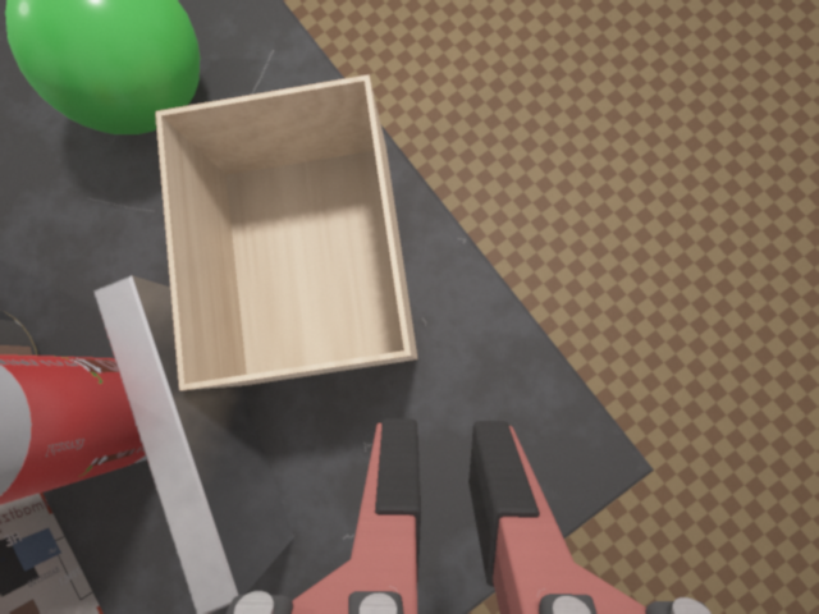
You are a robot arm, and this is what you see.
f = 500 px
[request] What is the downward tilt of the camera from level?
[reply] 82°
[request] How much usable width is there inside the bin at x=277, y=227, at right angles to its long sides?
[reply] 7.2 cm
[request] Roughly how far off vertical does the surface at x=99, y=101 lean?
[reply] 22°
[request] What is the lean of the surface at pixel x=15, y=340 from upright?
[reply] 0°
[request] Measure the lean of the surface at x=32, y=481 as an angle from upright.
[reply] 1°
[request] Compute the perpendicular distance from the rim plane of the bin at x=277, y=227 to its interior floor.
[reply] 5.4 cm
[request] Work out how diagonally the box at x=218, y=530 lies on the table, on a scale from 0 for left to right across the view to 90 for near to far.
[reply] 68°
